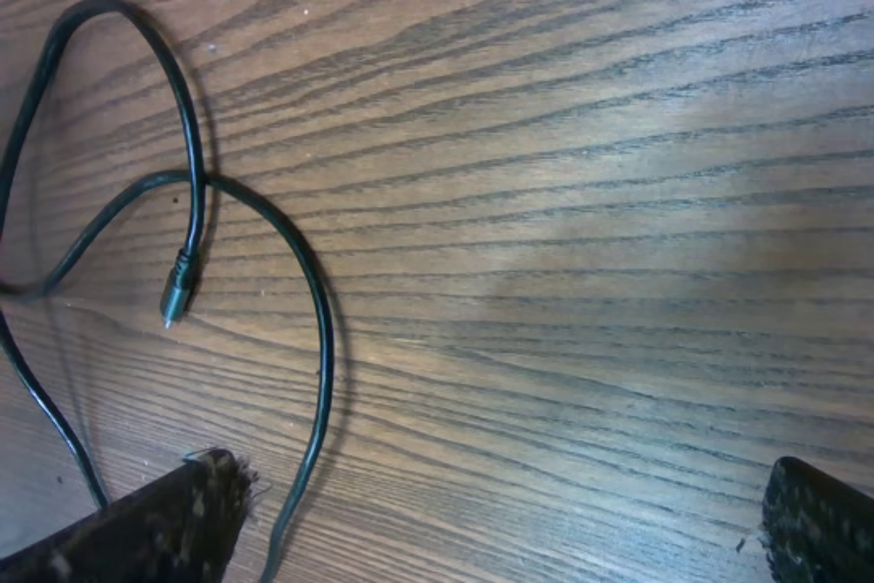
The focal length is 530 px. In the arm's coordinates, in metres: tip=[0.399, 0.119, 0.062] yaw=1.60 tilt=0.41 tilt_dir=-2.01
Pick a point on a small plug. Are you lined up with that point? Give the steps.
Small plug: at (182, 282)
Going straight down, the gripper lands at: (599, 352)
Error right in the picture ≈ -0.177 m
Error up in the picture ≈ 0.005 m
Picture right, in the arm's axes = (cos(yaw), sin(yaw)) = (cos(1.60), sin(1.60)) = (-0.029, 1.000)
Picture up, in the arm's axes = (-sin(yaw), cos(yaw)) = (-1.000, -0.029)
Move = error right × picture right + error up × picture up = -0.177 × (-0.029, 1.000) + 0.005 × (-1.000, -0.029) = (0.000, -0.177) m
Goal = tip + move = (0.399, 0.119) + (0.000, -0.177) = (0.399, -0.058) m
Distance to move = √(0.000² + (-0.177)²) = 0.177 m
Lined up (within 0.02 m)? 0.177 ≥ 0.02, so no
